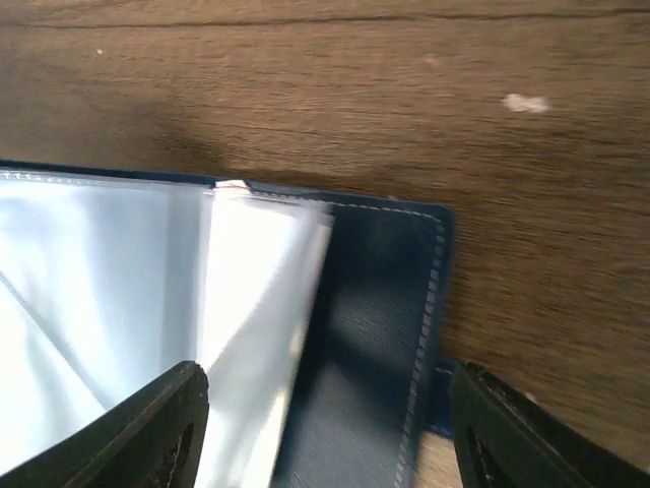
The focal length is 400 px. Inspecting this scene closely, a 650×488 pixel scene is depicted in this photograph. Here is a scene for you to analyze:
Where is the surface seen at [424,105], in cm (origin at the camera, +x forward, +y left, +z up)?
(10.4, -2.7, 3.7)

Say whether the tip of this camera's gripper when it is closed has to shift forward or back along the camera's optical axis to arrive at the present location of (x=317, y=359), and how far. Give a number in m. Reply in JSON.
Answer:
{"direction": "forward", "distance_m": 0.023}

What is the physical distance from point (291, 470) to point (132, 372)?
65 mm

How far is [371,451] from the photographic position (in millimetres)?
113

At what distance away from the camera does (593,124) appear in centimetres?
8.9

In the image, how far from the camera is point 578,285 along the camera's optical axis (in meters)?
0.093

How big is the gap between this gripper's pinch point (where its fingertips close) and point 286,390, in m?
0.030

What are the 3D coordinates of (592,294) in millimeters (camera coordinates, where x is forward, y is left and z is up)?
(92, -63, -12)

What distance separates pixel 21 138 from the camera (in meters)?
0.178

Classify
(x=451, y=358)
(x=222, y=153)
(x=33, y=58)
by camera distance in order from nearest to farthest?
(x=451, y=358), (x=222, y=153), (x=33, y=58)

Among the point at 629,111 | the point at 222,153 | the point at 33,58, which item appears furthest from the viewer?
the point at 33,58

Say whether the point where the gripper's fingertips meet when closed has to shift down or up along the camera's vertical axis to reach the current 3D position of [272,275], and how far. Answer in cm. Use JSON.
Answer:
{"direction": "up", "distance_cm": 2.5}

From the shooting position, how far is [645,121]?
85 mm

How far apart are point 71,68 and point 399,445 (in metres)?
0.185

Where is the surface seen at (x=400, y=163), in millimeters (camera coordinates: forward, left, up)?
(108, -21, 22)

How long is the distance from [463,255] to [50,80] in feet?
0.591

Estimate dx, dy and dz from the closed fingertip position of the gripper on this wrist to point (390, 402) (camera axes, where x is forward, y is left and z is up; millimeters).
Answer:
(15, -17, -10)

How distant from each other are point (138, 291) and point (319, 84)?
90mm

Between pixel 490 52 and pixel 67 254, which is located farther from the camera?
pixel 67 254

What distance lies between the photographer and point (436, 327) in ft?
0.342

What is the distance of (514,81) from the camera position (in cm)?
9.5

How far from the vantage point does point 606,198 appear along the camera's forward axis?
0.293 ft

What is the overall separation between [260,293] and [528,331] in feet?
0.242

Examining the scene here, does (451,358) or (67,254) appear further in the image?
(67,254)

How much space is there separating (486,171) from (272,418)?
0.312 feet

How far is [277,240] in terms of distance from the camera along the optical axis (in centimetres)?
11.6
